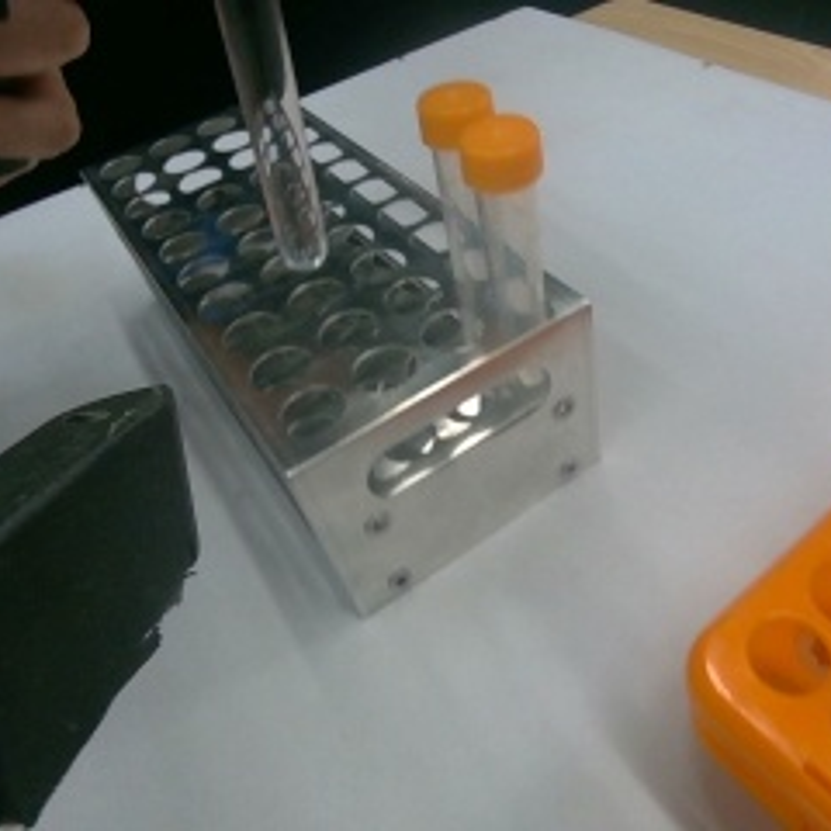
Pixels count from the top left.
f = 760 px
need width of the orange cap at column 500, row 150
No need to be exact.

It measures about 20 millimeters.

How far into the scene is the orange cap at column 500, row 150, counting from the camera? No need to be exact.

Around 184 millimeters.

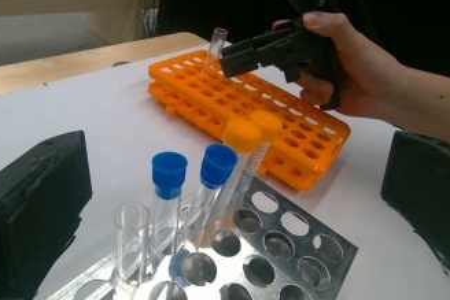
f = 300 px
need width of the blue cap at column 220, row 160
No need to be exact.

It measures about 14 millimeters.

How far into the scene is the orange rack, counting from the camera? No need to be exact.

Around 346 millimeters.

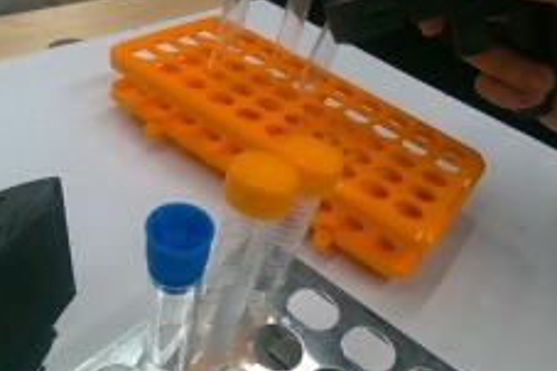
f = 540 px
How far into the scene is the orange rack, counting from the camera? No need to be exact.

Around 345 millimeters.

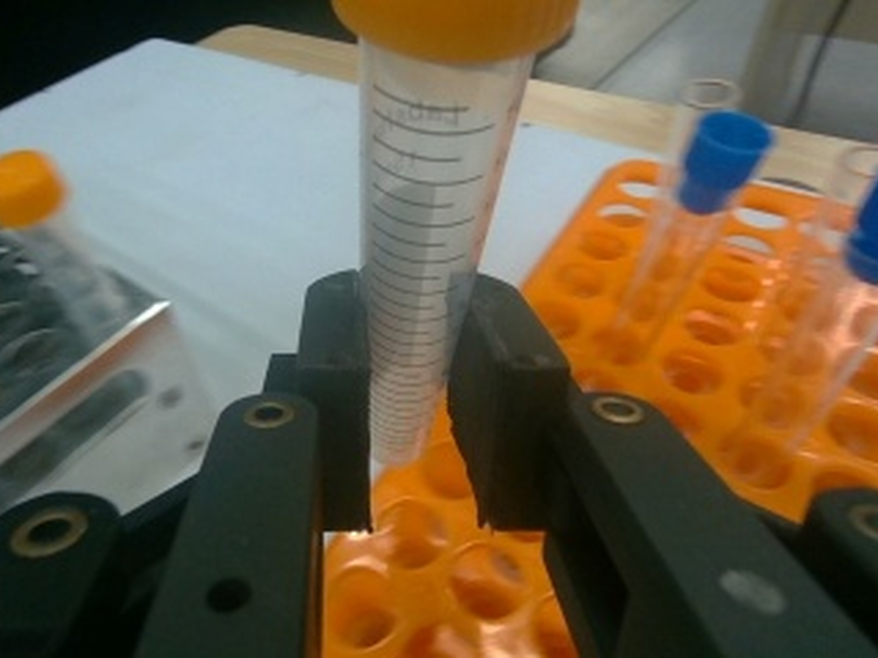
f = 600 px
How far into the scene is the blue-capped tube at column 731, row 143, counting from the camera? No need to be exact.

Around 132 millimeters.

